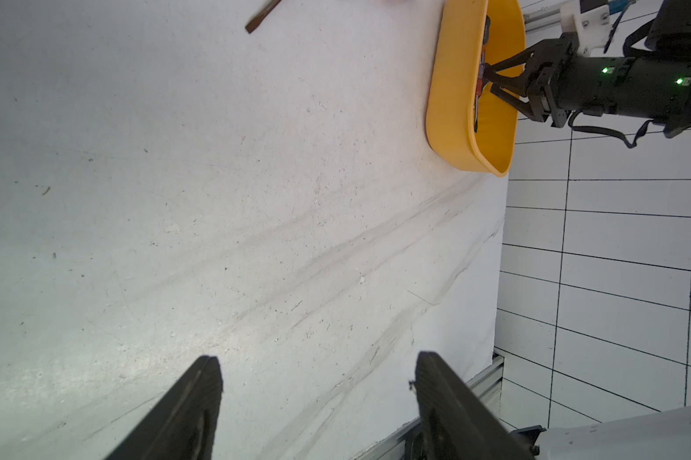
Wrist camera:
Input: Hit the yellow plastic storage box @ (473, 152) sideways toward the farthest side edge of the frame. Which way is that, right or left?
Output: left
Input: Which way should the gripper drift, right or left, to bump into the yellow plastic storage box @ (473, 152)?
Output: right
